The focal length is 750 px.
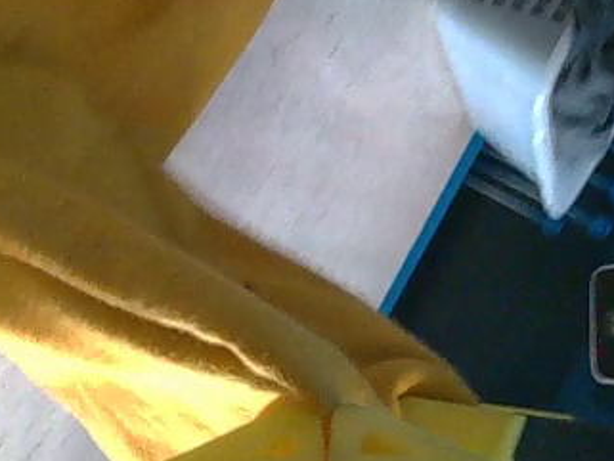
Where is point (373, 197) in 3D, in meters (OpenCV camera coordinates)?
(0.051, -0.025, 0.564)

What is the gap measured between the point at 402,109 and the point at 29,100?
329mm

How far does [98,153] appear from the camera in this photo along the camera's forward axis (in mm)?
257

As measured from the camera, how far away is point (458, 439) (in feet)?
0.703

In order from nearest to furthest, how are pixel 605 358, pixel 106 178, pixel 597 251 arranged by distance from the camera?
pixel 106 178 → pixel 605 358 → pixel 597 251

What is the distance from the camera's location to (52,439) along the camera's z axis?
389 mm

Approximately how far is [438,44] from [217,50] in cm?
25.4

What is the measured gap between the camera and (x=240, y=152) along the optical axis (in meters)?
0.391

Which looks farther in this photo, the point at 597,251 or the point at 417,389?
the point at 597,251

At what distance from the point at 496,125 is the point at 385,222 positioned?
0.118 meters

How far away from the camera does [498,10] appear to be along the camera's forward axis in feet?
1.435

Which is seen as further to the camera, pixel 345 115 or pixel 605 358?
pixel 345 115

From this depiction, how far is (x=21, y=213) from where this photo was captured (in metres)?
0.160

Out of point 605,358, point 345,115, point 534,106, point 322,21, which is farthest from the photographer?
point 345,115

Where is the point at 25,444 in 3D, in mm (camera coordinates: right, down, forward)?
(-137, 104, 371)

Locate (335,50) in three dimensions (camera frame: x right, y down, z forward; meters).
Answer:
(0.016, -0.102, 0.416)

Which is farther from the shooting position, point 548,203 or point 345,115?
point 548,203

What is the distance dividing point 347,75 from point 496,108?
0.137 metres

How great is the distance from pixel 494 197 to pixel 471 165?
0.130 ft

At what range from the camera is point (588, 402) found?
67.2cm

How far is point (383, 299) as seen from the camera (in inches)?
27.55

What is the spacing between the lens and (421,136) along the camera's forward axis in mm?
577

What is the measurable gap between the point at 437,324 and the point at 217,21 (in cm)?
50.1
